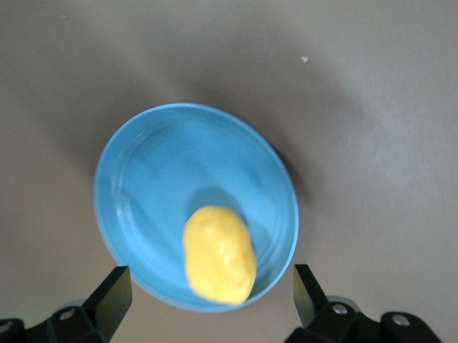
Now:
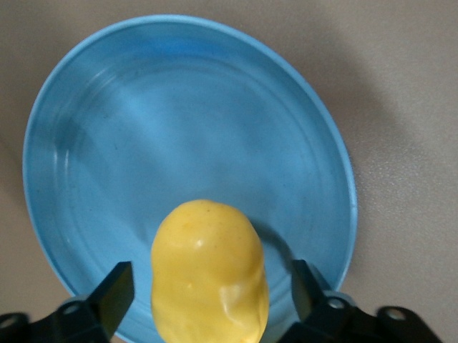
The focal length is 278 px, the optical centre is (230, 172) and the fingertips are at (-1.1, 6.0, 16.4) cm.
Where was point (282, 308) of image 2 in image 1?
[267, 267]
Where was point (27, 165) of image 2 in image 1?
[99, 198]
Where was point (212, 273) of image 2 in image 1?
[218, 246]
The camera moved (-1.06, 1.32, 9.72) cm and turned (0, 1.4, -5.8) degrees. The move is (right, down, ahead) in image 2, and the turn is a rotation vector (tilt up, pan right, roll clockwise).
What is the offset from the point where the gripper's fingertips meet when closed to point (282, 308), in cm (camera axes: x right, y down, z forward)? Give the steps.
In image 1: (267, 267)
Lens distortion: small
With the camera's turn undone = (267, 267) rotated by (0, -1.4, 5.8) degrees = (250, 270)
Disparity in y = 270 − 308 = -38 px
Pixels from centre = 270 − 172 = 98 px
Depth = (focal length × move down − pixels from centre × move ahead) ÷ disparity = (278 × 1.32 − 98 × 9.72) ÷ (-38) = (366.96 − 952.56) ÷ (-38) = -585.6 ÷ (-38) = 15.4 cm
Right of the camera = (x − centre x) × depth ÷ focal length = (282 − 230) × 15.4 ÷ 278 = 2.9 cm
Down from the camera = (y − centre y) × depth ÷ focal length = (308 − 172) × 15.4 ÷ 278 = 7.5 cm
Offset = (right, down, depth) − fingertips = (2.9, 7.5, 15.4) − (-1.1, 6.0, 16.4) = (4.0, 1.5, -1.0) cm
Between the fingers? maybe
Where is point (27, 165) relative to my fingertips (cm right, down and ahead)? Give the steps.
In image 1: (99, 198)
Lens distortion: small
With the camera's turn undone = (99, 198) rotated by (0, -1.4, 5.8) degrees = (89, 184)
Disparity in x = 89 − 27 = 62 px
Pixels from centre = 89 − 230 = -141 px
Depth = (focal length × move right − pixels from centre × move ahead) ÷ disparity = (278 × (-1.06) − (-141) × 9.72) ÷ 62 = (-294.68 − (-1370.52)) ÷ 62 = 1075.84 ÷ 62 = 17.4 cm
Right of the camera ≈ -12.9 cm
Down from the camera ≈ -0.5 cm
Offset = (right, down, depth) − fingertips = (-12.9, -0.5, 17.4) − (-1.1, 6.0, 16.4) = (-11.8, -6.5, 1.0) cm
Between the fingers? no
